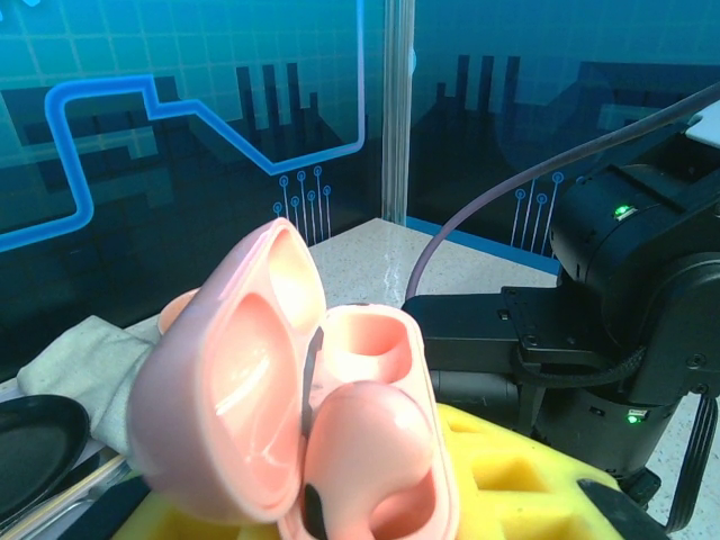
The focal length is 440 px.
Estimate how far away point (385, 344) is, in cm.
9.1
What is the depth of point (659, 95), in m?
0.560
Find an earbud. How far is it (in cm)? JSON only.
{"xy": [368, 452], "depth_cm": 5.7}
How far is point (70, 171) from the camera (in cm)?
47.3
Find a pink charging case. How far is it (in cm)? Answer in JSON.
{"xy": [216, 407], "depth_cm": 5.3}
